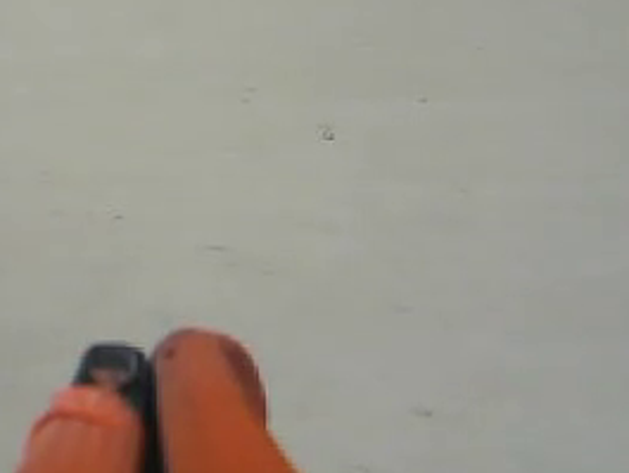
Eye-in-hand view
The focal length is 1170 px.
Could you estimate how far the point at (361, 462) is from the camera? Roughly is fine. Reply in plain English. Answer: About 0.31 metres from the camera.
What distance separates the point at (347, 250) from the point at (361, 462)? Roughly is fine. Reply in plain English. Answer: Around 0.08 metres, point to point.
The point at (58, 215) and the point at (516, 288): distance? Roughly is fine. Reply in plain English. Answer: About 0.14 metres apart.
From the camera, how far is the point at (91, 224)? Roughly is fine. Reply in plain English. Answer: I'd say 0.37 metres.
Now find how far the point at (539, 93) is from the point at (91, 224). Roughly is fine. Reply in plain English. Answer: ~0.17 metres
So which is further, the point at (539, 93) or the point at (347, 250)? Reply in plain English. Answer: The point at (539, 93) is more distant.
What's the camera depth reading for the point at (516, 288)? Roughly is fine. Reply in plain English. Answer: 0.36 metres from the camera.
